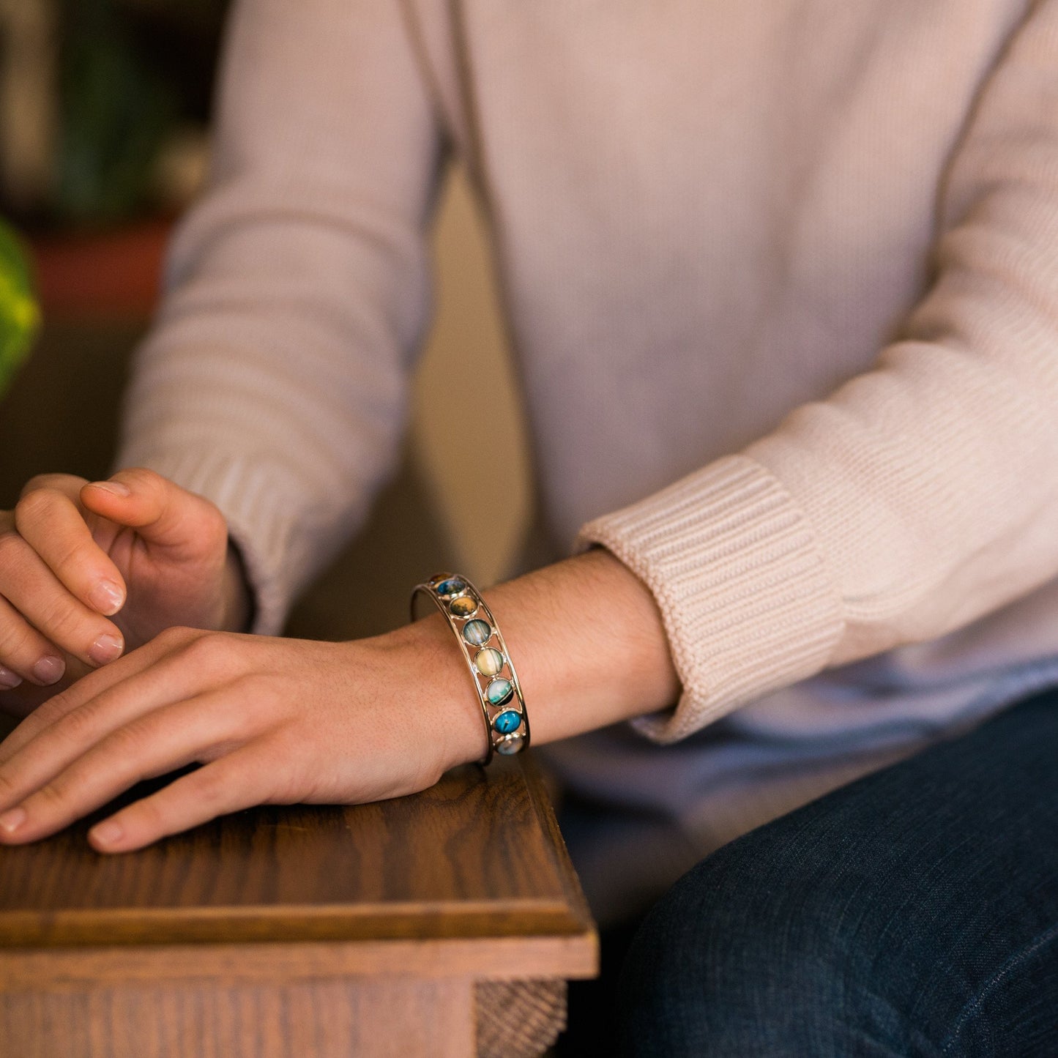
- What size is the bracelet along its longest edge?
- approx. 0.064 metres
